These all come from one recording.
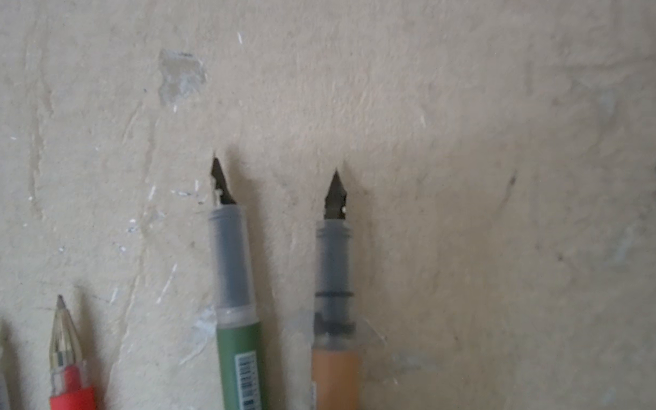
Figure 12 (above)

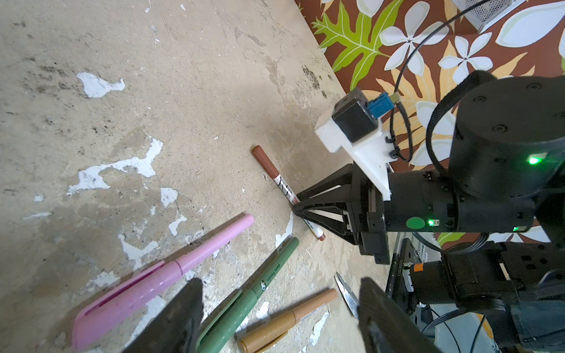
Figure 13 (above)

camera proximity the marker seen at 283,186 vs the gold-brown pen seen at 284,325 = gold-brown pen
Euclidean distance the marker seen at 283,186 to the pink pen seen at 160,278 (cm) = 15.9
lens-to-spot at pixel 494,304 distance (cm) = 29.9
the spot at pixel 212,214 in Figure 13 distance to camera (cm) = 19.8
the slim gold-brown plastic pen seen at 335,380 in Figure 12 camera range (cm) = 8.1
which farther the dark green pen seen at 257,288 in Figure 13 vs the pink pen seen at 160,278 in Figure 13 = dark green pen
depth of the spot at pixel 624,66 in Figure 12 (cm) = 10.0
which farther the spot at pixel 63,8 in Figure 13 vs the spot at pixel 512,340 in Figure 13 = spot at pixel 512,340 in Figure 13
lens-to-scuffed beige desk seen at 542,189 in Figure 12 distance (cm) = 9.8
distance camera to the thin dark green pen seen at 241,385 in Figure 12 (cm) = 9.2
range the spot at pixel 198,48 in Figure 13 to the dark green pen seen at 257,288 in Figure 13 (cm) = 25.7
